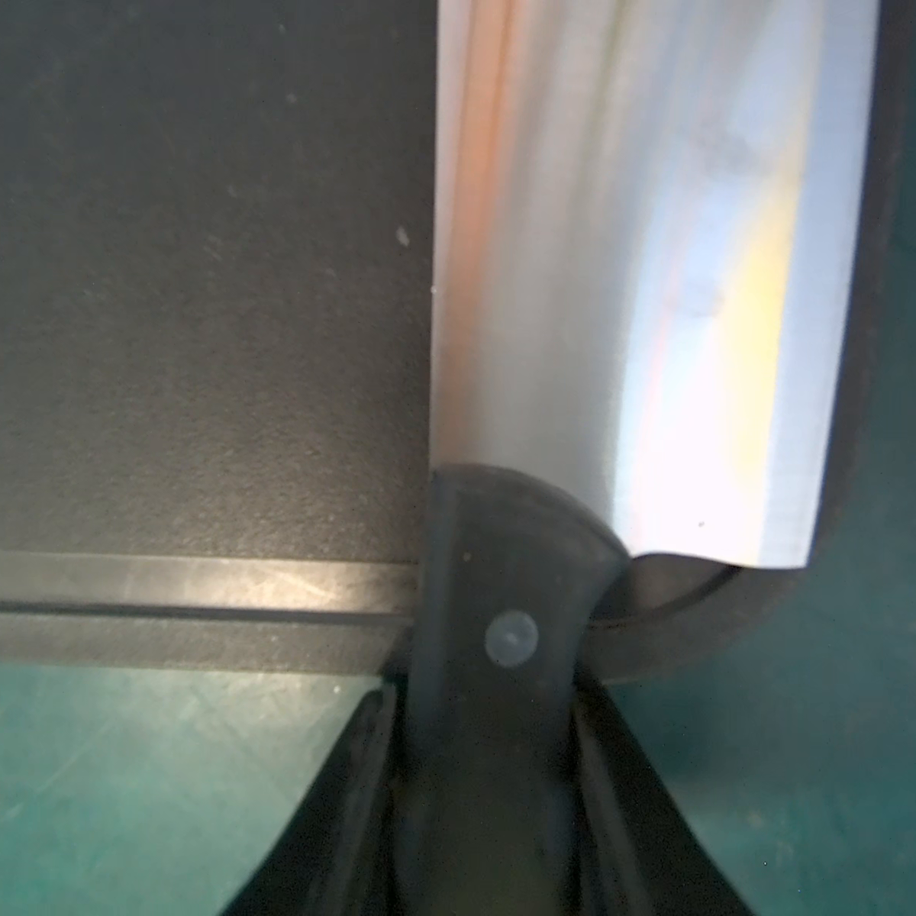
- the blade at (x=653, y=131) horizontal side vs hand: Right
